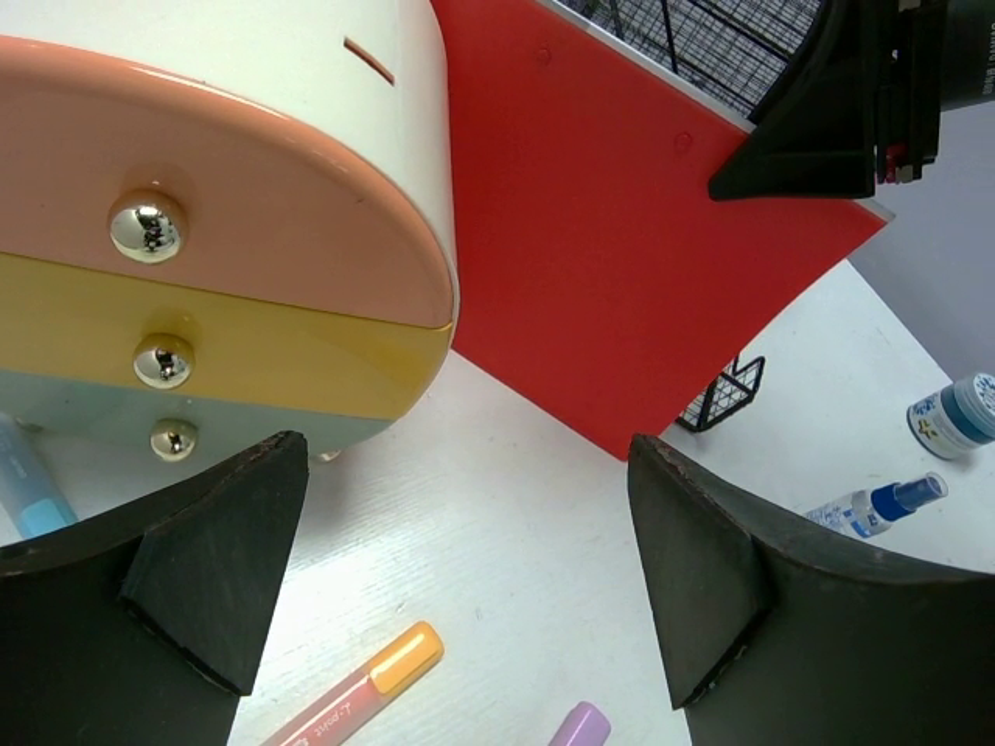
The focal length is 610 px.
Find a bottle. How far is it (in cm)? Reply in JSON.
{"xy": [862, 513], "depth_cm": 41.9}
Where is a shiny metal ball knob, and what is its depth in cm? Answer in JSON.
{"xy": [164, 358], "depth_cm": 24.1}
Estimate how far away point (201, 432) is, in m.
0.32
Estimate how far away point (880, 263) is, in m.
0.76
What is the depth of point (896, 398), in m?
0.64
